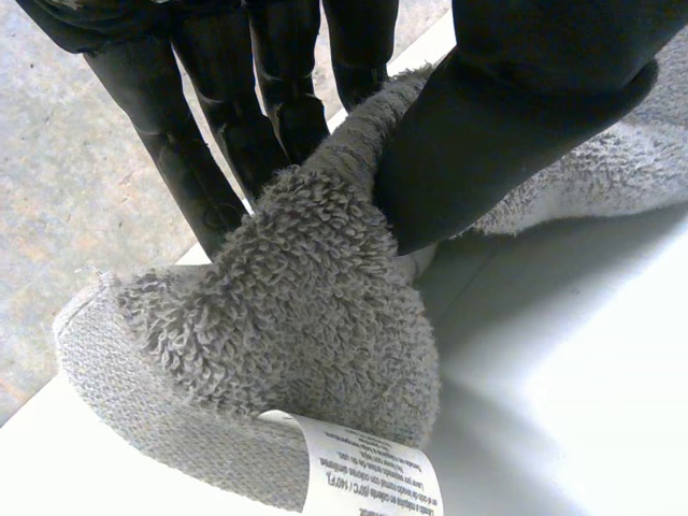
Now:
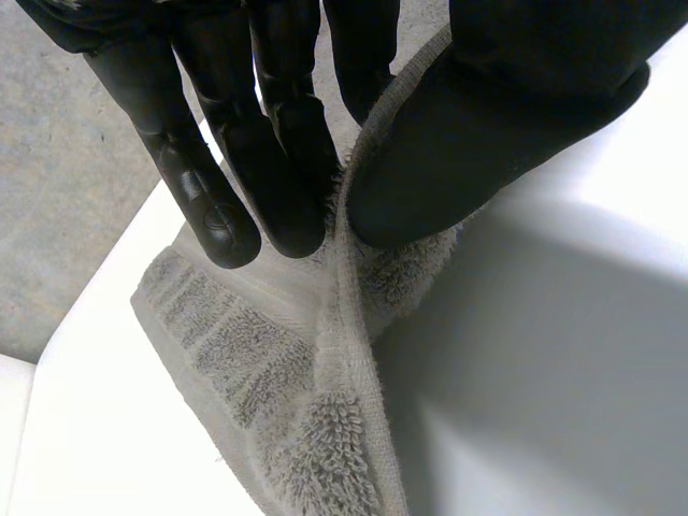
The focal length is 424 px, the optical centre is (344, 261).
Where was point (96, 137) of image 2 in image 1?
[114, 222]
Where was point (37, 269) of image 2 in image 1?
[13, 347]
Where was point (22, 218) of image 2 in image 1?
[15, 292]
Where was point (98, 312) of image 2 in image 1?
[71, 408]
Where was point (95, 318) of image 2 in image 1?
[65, 416]
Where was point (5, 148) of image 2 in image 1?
[21, 222]
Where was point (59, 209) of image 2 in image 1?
[57, 287]
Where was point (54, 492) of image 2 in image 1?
out of view
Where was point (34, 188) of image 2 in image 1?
[38, 264]
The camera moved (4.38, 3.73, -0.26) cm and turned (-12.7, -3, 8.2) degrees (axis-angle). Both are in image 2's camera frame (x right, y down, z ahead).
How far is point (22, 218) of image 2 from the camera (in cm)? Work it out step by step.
In image 1: (15, 292)
Lens distortion: small
Without the rotation = (15, 292) rotated by (12.7, 3, -8.2) degrees = (51, 242)
Parallax in x = 51 - 22 = 29 px
Pixels from centre = 51 - 344 = -293 px
Depth = (focal length * move right - pixels from centre * move ahead) / parallax = (424 * 4.38 - (-293) * (-0.26)) / 29 = (1857.12 - 76.18) / 29 = 1780.94 / 29 = 61.4 cm
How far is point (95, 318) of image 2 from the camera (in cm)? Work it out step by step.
In image 1: (65, 416)
Lens distortion: small
Without the rotation = (65, 416) rotated by (12.7, 3, -8.2) degrees = (127, 346)
Parallax in x = 127 - 95 = 32 px
Pixels from centre = 127 - 344 = -217 px
Depth = (focal length * move right - pixels from centre * move ahead) / parallax = (424 * 4.38 - (-217) * (-0.26)) / 32 = (1857.12 - 56.42) / 32 = 1800.7 / 32 = 56.3 cm
